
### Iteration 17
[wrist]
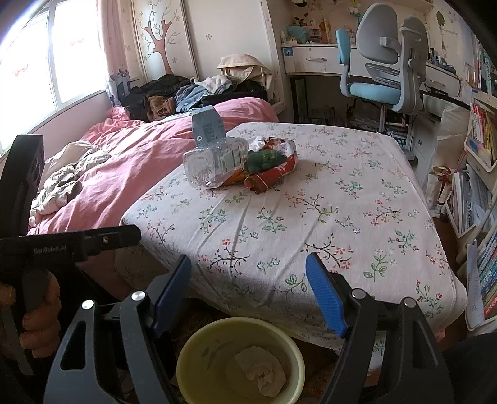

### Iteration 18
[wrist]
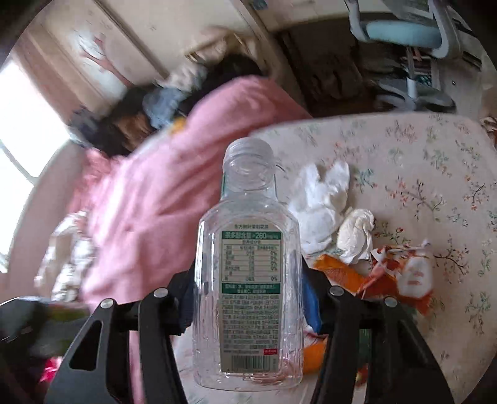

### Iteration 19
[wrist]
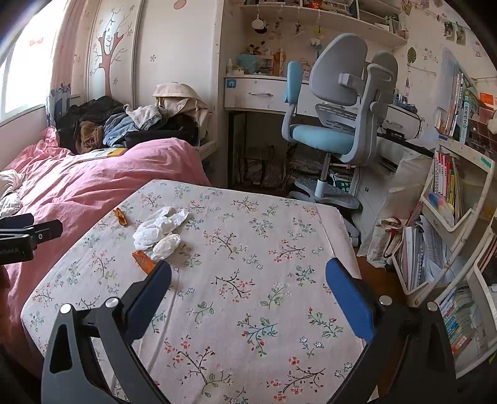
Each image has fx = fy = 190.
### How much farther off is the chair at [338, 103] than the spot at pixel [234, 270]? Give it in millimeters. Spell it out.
three hundred three millimetres

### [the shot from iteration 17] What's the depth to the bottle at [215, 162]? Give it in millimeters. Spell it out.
two hundred fifty millimetres

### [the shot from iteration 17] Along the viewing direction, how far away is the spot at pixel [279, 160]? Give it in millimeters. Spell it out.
two hundred ninety-five millimetres

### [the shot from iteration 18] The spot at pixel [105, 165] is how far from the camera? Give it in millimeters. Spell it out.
eight hundred thirty-four millimetres

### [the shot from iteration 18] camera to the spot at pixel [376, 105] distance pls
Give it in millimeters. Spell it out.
seven hundred sixty-seven millimetres

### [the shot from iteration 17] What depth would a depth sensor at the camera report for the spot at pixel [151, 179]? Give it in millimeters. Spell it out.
three hundred eighty-five millimetres

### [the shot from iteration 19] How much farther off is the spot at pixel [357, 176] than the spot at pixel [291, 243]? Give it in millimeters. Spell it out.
seven hundred twenty-four millimetres

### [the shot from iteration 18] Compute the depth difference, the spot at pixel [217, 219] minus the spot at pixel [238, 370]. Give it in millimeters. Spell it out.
thirty-six millimetres

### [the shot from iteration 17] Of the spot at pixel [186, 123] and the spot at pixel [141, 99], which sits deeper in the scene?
the spot at pixel [141, 99]

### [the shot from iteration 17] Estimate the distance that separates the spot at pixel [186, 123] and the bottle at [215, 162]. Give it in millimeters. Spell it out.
four hundred eleven millimetres

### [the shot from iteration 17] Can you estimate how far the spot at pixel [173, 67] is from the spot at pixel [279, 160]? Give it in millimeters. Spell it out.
one thousand five hundred forty-seven millimetres

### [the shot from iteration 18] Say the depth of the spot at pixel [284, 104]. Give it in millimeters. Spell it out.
four hundred sixty-two millimetres

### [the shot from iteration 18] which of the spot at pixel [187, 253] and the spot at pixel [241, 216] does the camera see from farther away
the spot at pixel [187, 253]

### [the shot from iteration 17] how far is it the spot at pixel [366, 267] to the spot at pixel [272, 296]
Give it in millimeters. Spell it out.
one hundred one millimetres

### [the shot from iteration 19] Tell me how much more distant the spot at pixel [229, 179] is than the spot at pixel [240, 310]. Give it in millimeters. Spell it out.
one thousand one hundred fifteen millimetres

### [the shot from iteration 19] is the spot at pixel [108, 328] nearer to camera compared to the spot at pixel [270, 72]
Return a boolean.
true

